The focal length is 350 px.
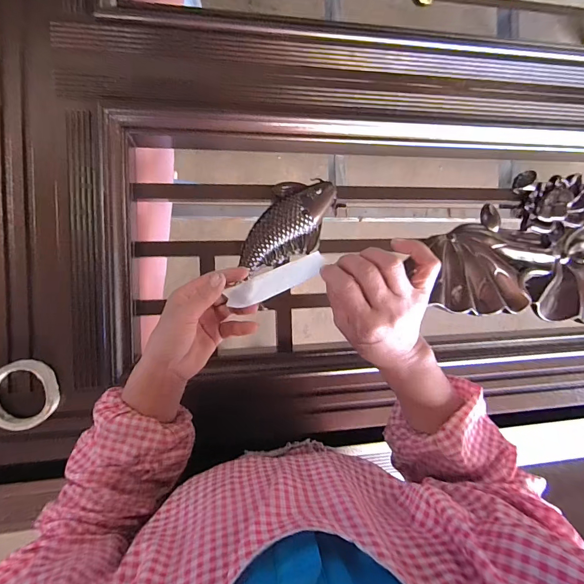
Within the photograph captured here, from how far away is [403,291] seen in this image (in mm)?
325

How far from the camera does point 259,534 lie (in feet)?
0.837

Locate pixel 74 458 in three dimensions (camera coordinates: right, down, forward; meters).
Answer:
(-0.231, 0.176, 0.368)

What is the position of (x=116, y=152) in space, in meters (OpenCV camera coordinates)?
(-0.259, -0.205, 0.501)

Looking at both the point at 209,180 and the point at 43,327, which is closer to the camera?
the point at 43,327

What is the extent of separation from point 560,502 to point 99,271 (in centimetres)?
204.2

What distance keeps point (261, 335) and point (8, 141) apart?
47.5 centimetres

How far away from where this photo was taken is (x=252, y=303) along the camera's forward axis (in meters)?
0.399

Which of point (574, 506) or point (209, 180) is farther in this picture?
point (574, 506)

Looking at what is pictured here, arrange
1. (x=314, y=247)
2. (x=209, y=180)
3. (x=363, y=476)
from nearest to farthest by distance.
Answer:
(x=363, y=476)
(x=314, y=247)
(x=209, y=180)

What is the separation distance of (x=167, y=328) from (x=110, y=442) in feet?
0.406

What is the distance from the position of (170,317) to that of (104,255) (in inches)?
8.60

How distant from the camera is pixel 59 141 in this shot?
0.491m

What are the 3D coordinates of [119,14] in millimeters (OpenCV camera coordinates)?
(-258, -414, 501)

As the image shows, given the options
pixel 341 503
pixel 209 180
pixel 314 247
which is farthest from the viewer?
pixel 209 180

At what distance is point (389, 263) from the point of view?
317 mm

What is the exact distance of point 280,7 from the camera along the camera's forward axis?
1.337 meters

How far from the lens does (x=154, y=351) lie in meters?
0.363

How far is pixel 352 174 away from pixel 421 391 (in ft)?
4.224

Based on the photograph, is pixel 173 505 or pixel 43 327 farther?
pixel 43 327

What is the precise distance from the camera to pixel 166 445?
0.362m

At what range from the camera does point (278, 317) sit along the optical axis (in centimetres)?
60.7

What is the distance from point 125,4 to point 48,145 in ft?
0.794
